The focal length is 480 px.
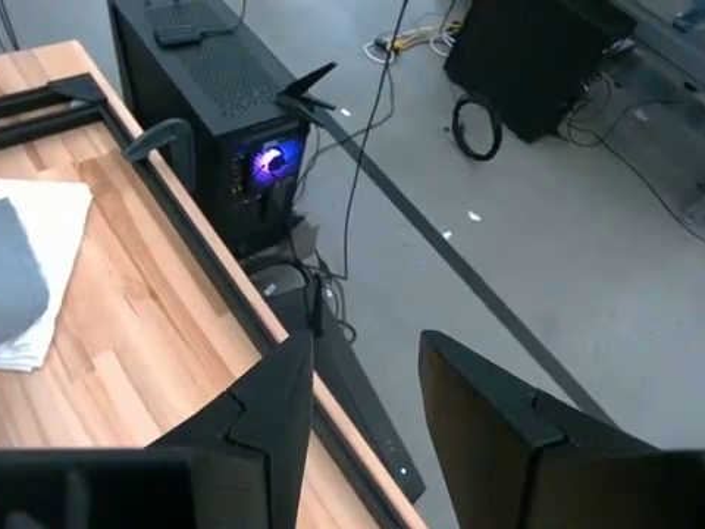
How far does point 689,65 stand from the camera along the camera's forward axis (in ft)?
6.974

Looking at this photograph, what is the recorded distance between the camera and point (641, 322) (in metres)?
1.931

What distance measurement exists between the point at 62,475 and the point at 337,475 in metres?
0.507

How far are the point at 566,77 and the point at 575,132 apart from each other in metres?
0.529

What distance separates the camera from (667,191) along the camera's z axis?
8.104 ft

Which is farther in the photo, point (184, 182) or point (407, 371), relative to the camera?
point (407, 371)

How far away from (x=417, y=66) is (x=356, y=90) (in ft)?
1.503

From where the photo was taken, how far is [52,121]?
62.9cm

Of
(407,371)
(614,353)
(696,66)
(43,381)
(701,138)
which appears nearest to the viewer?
(43,381)

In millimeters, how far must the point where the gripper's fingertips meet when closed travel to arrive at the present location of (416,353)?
1534

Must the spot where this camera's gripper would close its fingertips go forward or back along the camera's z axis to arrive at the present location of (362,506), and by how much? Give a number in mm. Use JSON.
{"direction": "forward", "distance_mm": 377}

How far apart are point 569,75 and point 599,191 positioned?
0.582 m

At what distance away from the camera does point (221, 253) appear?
1.940 feet

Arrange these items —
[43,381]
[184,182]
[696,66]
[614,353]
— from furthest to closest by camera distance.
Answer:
[696,66] > [614,353] > [184,182] > [43,381]

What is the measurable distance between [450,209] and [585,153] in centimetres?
97.2

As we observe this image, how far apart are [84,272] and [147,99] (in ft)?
2.519

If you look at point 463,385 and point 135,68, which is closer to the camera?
point 463,385

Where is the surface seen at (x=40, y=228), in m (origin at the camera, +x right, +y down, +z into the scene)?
(-0.373, -0.043, 0.544)

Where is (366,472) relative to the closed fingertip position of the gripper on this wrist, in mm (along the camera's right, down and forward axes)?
(9, 199, 386)

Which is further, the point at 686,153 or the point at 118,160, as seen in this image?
the point at 686,153

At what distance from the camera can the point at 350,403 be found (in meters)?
0.925

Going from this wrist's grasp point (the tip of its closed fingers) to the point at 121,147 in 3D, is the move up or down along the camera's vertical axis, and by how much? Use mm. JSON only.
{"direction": "up", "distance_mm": 183}

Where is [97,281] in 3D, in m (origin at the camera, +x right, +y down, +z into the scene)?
(-0.299, 0.020, 0.538)

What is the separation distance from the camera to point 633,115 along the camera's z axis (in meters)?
2.802

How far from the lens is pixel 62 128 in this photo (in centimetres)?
63.9

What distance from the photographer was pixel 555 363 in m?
1.721

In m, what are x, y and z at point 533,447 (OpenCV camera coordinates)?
(0.024, 0.024, 0.062)
